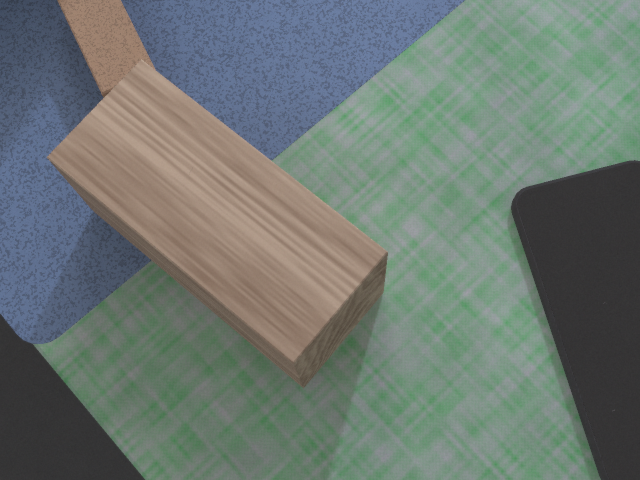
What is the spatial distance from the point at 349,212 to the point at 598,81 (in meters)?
0.15

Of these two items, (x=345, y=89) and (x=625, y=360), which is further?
(x=345, y=89)

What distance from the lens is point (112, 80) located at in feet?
1.50

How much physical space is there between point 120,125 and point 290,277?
10.1 cm

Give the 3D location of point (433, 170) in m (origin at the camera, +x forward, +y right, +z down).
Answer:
(0.468, 0.057, -0.035)

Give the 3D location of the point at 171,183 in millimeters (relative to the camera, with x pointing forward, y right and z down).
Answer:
(392, -63, -24)

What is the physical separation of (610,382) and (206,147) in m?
0.21

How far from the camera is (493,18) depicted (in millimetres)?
491

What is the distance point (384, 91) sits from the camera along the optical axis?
481 mm

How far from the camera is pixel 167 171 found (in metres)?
0.39

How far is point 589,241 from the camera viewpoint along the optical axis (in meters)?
0.45

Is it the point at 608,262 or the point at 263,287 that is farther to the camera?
the point at 608,262

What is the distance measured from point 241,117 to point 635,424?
0.797 feet

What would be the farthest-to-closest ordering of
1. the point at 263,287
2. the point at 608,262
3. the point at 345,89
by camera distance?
1. the point at 345,89
2. the point at 608,262
3. the point at 263,287

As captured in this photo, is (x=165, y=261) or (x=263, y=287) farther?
(x=165, y=261)

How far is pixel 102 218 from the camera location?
463 mm

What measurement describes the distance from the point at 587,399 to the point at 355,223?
138 millimetres

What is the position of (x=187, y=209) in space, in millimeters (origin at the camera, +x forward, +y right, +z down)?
(388, -56, -13)

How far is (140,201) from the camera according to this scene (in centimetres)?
39.0

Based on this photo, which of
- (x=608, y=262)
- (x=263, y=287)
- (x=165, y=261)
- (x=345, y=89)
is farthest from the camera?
(x=345, y=89)

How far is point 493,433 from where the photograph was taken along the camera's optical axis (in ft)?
1.41

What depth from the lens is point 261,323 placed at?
373mm

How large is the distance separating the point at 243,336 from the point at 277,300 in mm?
70
